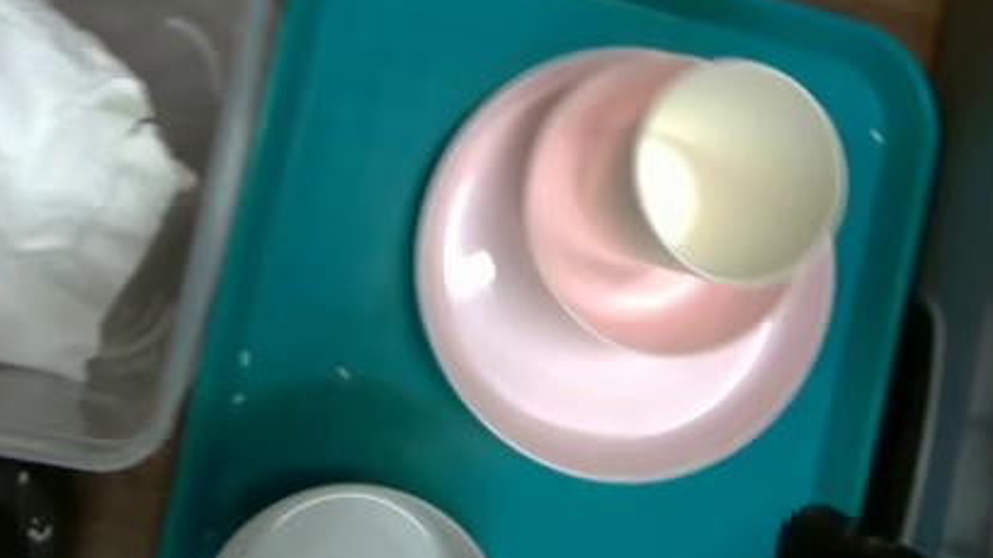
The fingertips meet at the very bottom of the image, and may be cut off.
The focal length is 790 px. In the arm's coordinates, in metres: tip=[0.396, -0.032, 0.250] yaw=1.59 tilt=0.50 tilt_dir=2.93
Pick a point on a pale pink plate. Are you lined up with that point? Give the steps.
Pale pink plate: at (671, 314)
Where the gripper would land: (332, 348)
Offset right in the image: about 0.145 m
Offset up in the image: about 0.016 m
Image right, in the arm's axes = (cos(yaw), sin(yaw)) = (cos(1.59), sin(1.59)) = (-0.019, 1.000)
Image up, in the arm's axes = (-sin(yaw), cos(yaw)) = (-1.000, -0.019)
Move = offset right * image right + offset up * image up = 0.145 * (-0.019, 1.000) + 0.016 * (-1.000, -0.019) = (-0.019, 0.145) m
Goal = tip + move = (0.396, -0.032) + (-0.019, 0.145) = (0.377, 0.113) m
Length of the move = sqrt((-0.019)^2 + 0.145^2) = 0.146 m
Lined up (within 0.02 m)? 0.146 >= 0.02, so no
